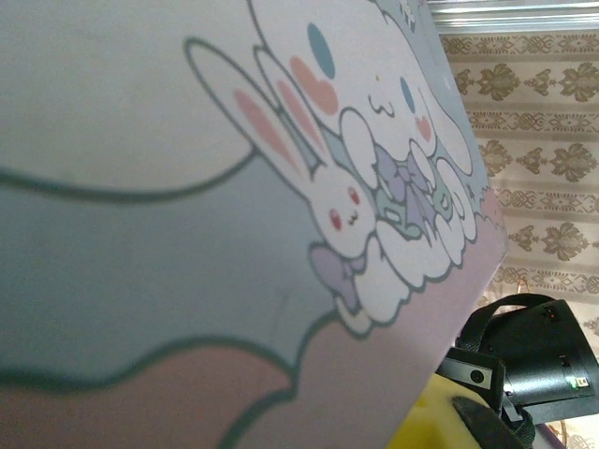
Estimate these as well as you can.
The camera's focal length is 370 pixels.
Relative to the camera, point x=511, y=393 sits at a depth of 8.7 in.
The estimated depth of point x=533, y=63 from the camera is 25.7 in.
The distance between the lens and point x=556, y=401 is 8.3 in.
From the lens, point x=534, y=175 is about 25.7 in away.
A string stretched from point x=534, y=175 to point x=454, y=15 would measure 12.9 in.
Of the pair point x=454, y=15 and point x=534, y=324, the one farther out is point x=454, y=15.
From the lens, point x=548, y=63 is about 25.5 in away.
